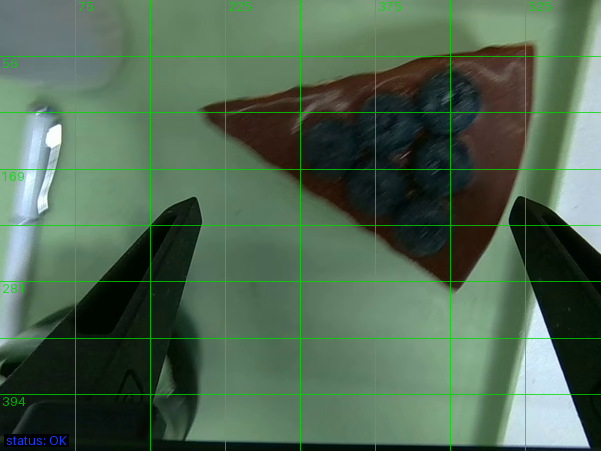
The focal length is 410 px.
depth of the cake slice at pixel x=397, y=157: 11.2 cm.
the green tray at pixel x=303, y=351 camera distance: 17.4 cm.
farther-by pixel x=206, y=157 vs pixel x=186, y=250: 4.6 cm.
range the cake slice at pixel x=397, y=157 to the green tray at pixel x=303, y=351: 9.9 cm.
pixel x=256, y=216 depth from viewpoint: 16.5 cm.
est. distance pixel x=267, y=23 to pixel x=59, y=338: 12.3 cm.
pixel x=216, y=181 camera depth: 16.4 cm.
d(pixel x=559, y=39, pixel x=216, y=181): 13.5 cm.
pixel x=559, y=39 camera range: 13.7 cm.
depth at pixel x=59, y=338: 7.8 cm.
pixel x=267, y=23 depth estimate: 14.9 cm.
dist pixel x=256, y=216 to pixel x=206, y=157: 3.0 cm.
